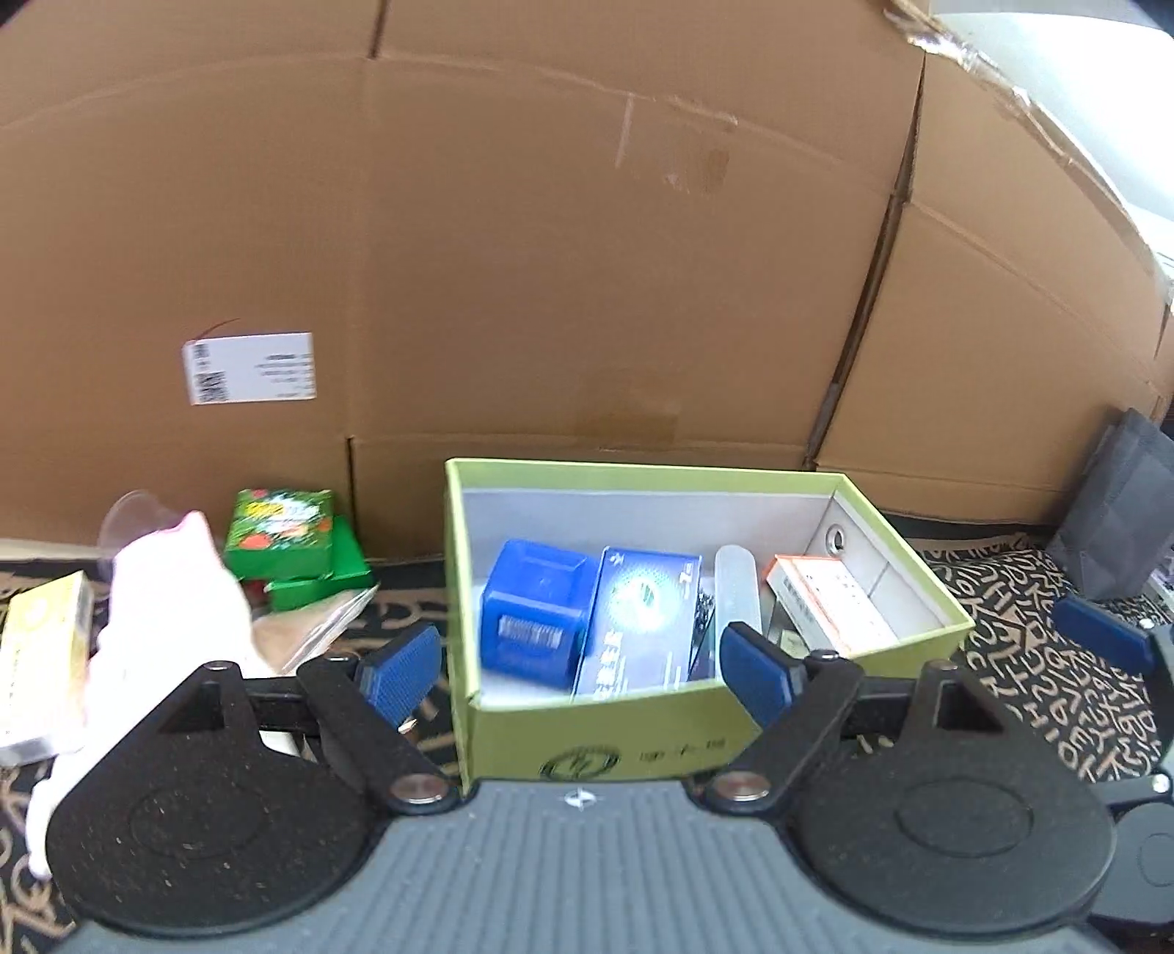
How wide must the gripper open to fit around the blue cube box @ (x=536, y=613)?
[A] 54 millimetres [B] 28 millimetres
A
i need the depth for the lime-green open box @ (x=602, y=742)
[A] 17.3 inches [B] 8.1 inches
B
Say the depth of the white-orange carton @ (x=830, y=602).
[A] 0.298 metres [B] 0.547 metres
A
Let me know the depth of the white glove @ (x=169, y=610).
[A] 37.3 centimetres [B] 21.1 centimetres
B
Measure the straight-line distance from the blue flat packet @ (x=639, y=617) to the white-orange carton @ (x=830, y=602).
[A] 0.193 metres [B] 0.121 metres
B
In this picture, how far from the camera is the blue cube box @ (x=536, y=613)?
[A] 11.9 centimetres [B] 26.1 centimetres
B
